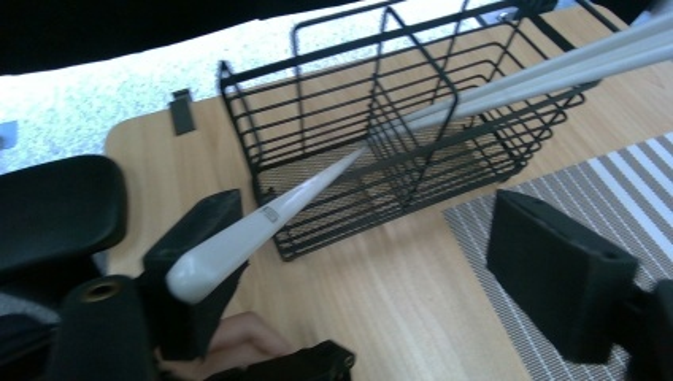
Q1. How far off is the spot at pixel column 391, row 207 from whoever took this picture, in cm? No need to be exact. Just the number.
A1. 29

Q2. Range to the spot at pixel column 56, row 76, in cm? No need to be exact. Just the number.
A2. 124

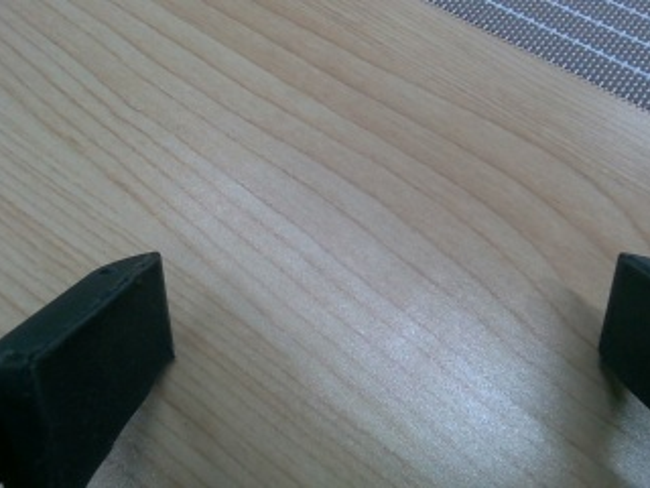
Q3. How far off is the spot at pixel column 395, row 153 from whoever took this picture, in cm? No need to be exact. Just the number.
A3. 12

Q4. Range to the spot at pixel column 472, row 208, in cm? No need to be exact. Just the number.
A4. 11

